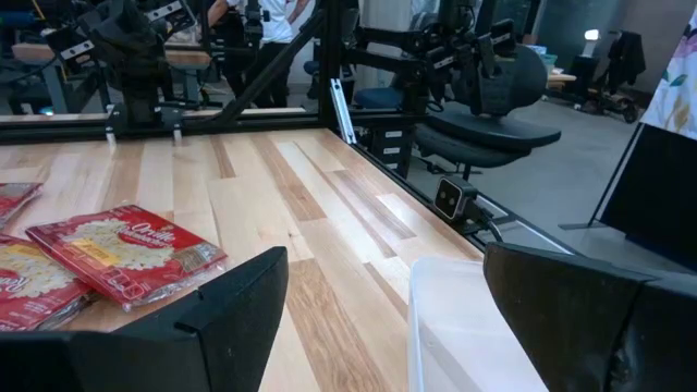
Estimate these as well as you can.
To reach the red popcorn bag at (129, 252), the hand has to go left.
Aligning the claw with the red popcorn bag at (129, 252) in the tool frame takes 22.0 centimetres to the left and 10.3 centimetres down.
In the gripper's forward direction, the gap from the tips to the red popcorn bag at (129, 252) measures 19.5 centimetres.
